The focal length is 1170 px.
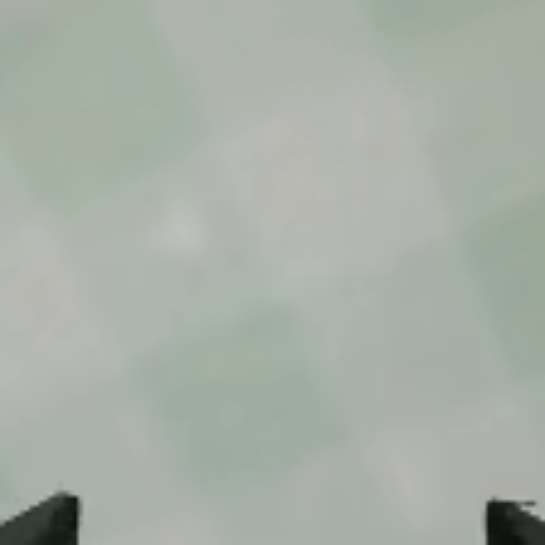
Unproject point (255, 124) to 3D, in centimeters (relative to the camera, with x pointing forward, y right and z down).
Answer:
(24.8, -0.4, -3.1)

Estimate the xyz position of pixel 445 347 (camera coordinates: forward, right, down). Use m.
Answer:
(0.261, 0.039, 0.017)

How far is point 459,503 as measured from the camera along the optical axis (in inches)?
10.75

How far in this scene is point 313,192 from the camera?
0.252 meters

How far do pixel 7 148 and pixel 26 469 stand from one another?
0.077 m

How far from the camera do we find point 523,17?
23.8 cm

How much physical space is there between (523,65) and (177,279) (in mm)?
86

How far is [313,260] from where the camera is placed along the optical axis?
256 millimetres

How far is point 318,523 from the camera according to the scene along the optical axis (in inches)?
10.91

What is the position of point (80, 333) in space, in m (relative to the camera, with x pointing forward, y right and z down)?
(0.266, -0.043, 0.014)

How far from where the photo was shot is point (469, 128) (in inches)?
9.66

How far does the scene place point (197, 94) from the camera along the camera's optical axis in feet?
0.810

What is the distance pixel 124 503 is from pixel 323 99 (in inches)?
4.24

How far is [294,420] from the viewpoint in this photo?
26.9 centimetres

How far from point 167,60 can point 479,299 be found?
0.084 m

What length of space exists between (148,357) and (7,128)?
59 millimetres

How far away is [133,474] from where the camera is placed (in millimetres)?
276

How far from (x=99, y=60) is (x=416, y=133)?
0.220ft
